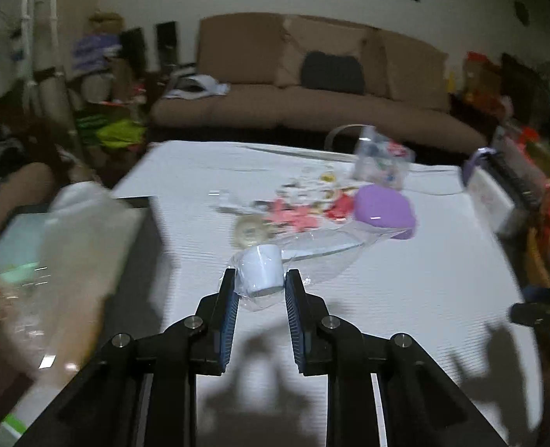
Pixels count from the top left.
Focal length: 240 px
the brown sofa at x=305, y=107 depth (from camera):
0.962 meters.
the purple lid at x=385, y=210 depth value:
0.383 meters.
measured depth of the white table at x=398, y=315:
0.261 meters.
farther from lens, the surface at x=288, y=120 or the surface at x=262, y=65:
The surface at x=262, y=65.
the purple lid at x=385, y=210 to the white table at x=398, y=315 dist:
0.188 meters.
